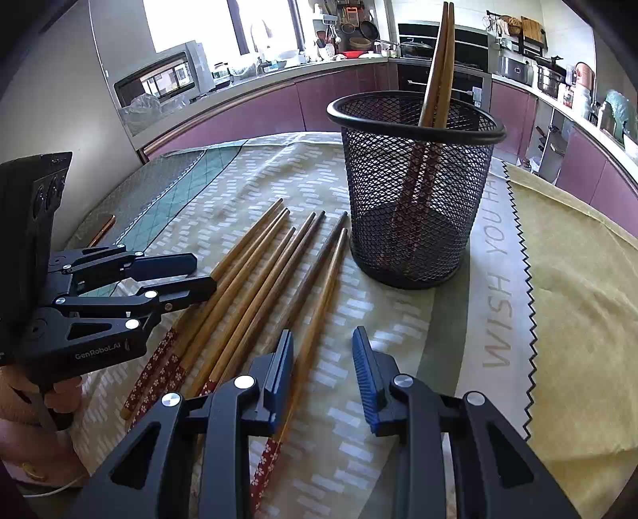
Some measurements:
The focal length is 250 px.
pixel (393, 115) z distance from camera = 12 centimeters
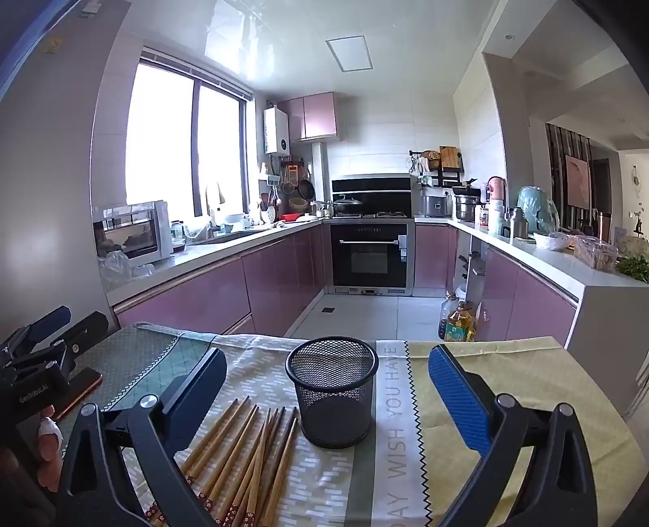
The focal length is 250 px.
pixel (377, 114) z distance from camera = 235 centimeters
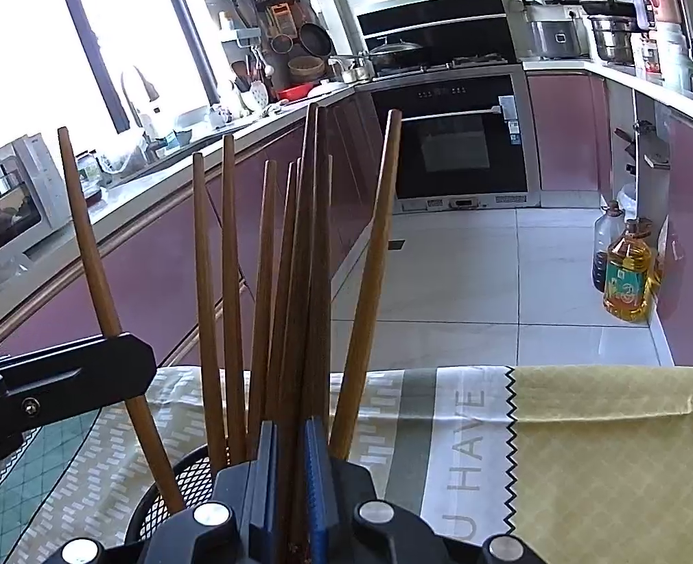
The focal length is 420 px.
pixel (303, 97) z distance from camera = 208 centimeters
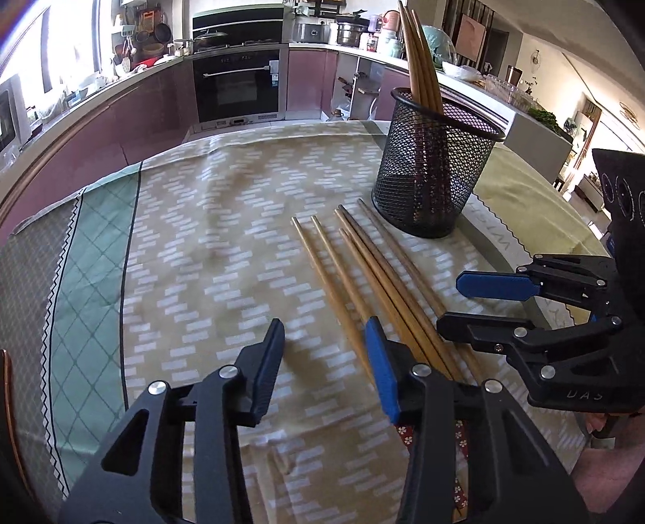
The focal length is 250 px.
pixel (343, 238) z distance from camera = 17 centimeters
